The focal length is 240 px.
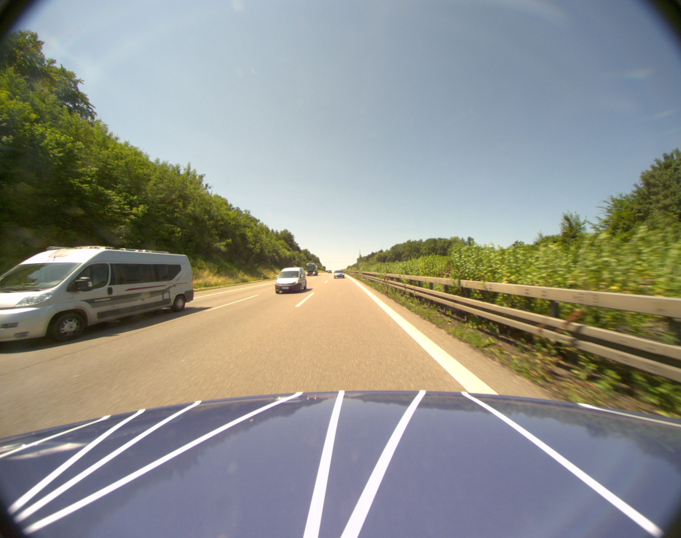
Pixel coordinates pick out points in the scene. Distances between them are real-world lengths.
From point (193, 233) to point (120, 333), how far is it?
32.8m

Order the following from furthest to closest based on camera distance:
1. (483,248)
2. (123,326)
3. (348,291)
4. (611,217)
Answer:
(483,248) > (611,217) > (348,291) > (123,326)

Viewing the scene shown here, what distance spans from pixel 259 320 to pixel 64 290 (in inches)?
193

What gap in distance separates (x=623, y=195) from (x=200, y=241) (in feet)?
167

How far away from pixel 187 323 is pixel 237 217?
145 feet

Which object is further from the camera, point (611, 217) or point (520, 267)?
point (611, 217)

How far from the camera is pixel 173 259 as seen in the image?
982 centimetres

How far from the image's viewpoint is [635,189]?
2179 cm

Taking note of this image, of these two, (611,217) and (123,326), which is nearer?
(123,326)

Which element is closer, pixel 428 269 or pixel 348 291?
pixel 428 269

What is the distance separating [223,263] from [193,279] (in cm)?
3139

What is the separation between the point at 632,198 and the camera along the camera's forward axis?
21803 millimetres

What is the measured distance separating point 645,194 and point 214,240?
5139 cm

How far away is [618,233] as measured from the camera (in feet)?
76.2

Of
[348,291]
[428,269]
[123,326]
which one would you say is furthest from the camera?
[348,291]

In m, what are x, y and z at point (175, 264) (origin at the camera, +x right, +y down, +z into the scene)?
(-6.91, -0.31, 9.92)

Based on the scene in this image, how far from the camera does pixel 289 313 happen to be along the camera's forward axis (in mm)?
9300

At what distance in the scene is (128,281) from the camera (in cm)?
811

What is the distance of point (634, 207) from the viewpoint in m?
23.6

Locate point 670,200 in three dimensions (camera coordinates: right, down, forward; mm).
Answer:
(25953, -5643, 18856)

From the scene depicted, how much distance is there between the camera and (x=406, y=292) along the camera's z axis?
10.7m

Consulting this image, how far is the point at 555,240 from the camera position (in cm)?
3114

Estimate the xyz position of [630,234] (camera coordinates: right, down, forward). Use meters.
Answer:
(25.67, -3.33, 21.25)
